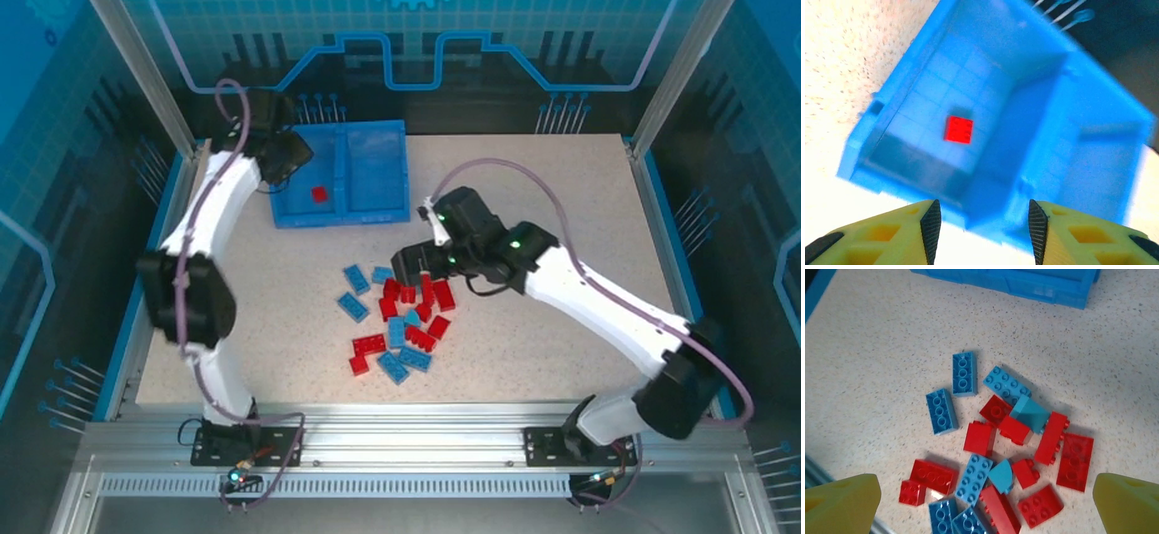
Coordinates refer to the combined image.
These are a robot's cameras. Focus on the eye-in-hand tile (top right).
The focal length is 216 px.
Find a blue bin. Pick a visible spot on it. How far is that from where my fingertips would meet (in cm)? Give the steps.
Where the fingertips would meet: at (984, 210), depth: about 9.3 cm
Blue bin: at (1048, 105), depth: about 22.2 cm
Ahead = object depth - fingertip depth = 22.2 - 9.3 = 12.9 cm
Right of the fingertips: about 6.8 cm
Down from the fingertips: about -6.2 cm
Straight-line distance = sqrt(ahead^2 + right^2 + down^2) = sqrt(12.9^2 + 6.8^2 + (-6.2)^2) = 15.8 cm
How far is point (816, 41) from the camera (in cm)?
24.0
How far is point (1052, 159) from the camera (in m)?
0.354
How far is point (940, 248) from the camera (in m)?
0.278
